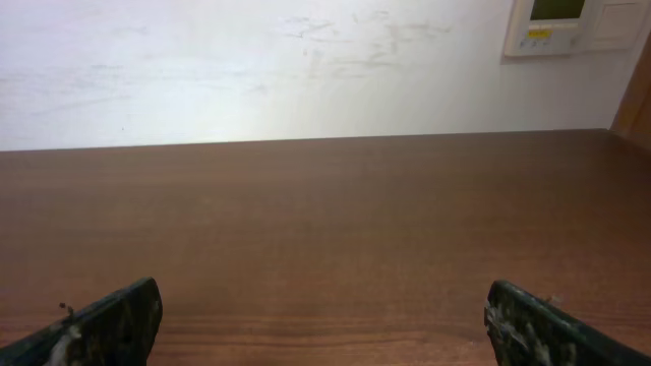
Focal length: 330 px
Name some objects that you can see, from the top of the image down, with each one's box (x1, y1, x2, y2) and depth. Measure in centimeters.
1. white wall thermostat: [505, 0, 651, 56], 52.7 cm
2. white wall switch: [588, 0, 650, 50], 53.6 cm

